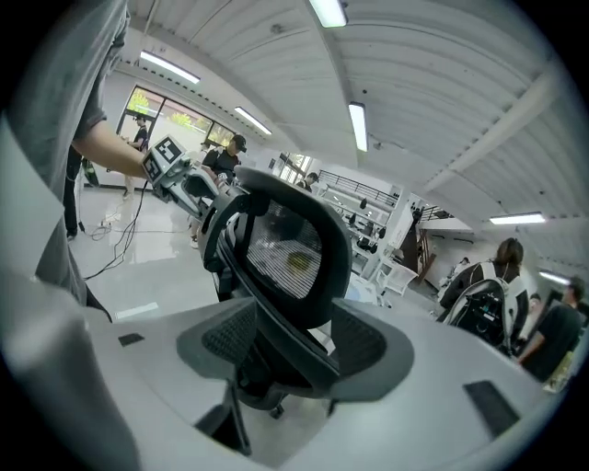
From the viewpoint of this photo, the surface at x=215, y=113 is 3.1 m away.
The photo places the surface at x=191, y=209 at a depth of 0.3 m.
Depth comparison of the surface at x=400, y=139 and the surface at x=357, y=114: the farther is the surface at x=400, y=139.
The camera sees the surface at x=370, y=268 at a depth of 3.4 m.
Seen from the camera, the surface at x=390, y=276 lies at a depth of 2.1 m.
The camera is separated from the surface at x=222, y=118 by 3.4 m.
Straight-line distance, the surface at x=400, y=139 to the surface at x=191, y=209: 3.0 m.
